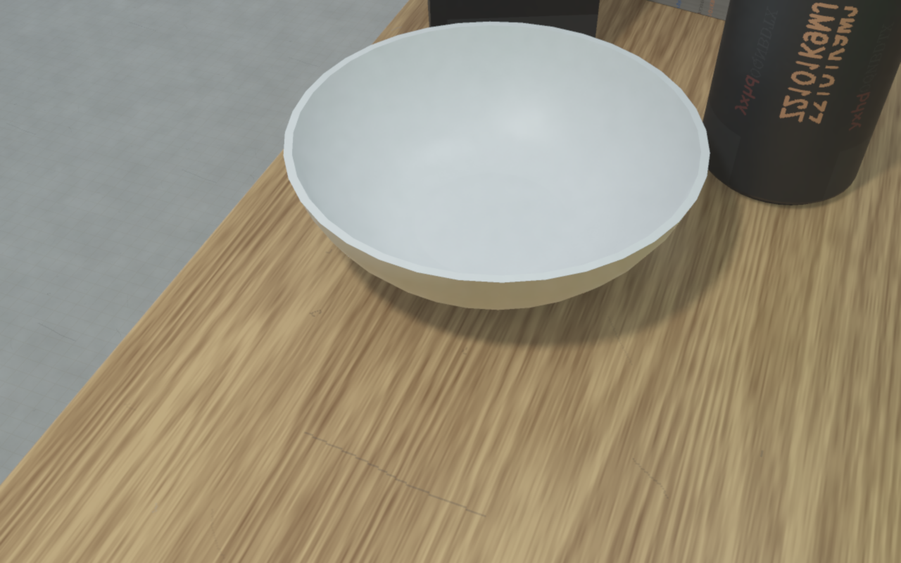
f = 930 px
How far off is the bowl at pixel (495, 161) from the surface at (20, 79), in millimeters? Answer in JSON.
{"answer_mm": 1404}
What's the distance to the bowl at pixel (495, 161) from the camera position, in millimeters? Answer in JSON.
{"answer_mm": 393}
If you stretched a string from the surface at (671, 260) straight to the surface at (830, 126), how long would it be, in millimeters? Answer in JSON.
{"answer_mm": 76}
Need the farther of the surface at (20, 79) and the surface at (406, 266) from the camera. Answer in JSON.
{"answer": "surface at (20, 79)"}
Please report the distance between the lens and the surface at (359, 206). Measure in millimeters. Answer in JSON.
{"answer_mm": 361}
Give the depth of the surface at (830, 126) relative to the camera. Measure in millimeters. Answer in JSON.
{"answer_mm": 346}
